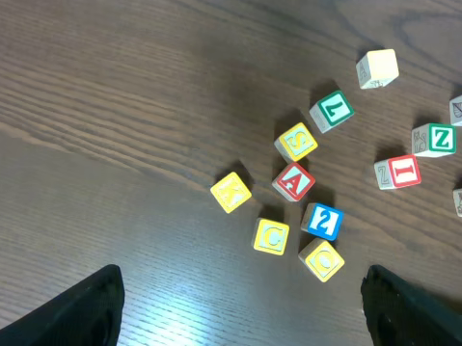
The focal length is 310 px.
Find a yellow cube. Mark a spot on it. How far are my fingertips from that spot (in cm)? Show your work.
Where the fingertips would meet: at (237, 283), depth ≈ 9.5 cm
Yellow cube: at (231, 192), depth ≈ 30.5 cm
Forward = object depth - fingertip depth = 30.5 - 9.5 = 21.0 cm
Right of the fingertips ≈ -0.8 cm
Down from the fingertips ≈ -1.5 cm
Distance = sqrt(forward^2 + right^2 + down^2) = sqrt(21.0^2 + (-0.8)^2 + (-1.5)^2) = 21.1 cm
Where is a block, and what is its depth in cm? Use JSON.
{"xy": [376, 66], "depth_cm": 32.5}
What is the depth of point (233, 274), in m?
0.327
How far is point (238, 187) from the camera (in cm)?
30.6
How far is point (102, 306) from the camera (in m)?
0.085
